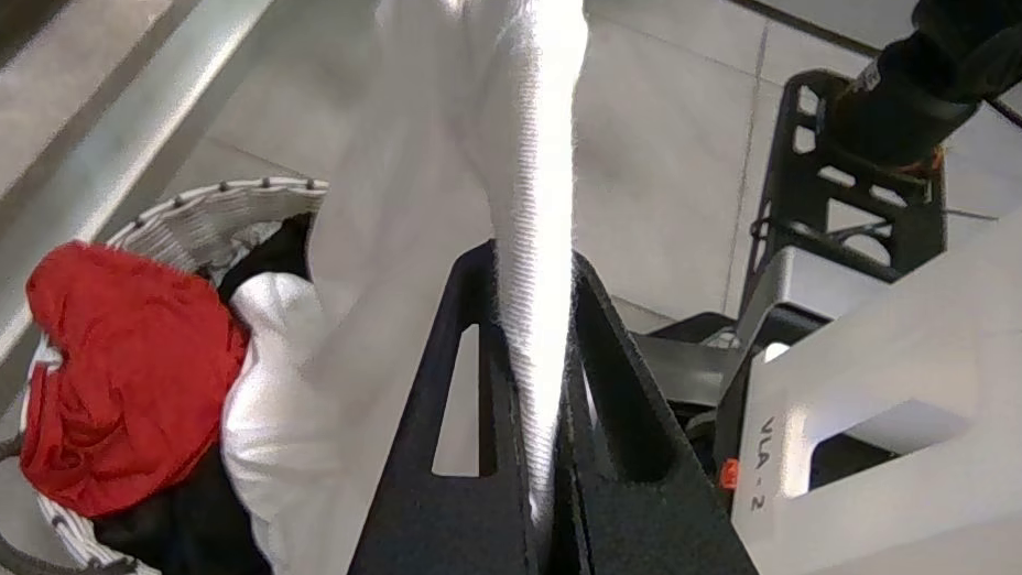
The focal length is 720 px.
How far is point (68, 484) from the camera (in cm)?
52.7
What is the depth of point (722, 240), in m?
1.158
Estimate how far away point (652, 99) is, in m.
1.298
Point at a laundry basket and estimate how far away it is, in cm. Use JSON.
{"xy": [187, 234], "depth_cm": 66.1}
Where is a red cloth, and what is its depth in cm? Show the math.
Position in the image: (139, 325)
Endpoints: (73, 509), (154, 262)
Size in pixels = sqrt((154 - 73)^2 + (509 - 262)^2) = 260 px
True size: about 19.4 cm
Depth = focal length * true size / size in pixels = 720 * 19.4 / 260 = 53.7 cm
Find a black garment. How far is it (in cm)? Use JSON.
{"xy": [183, 531], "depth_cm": 52.6}
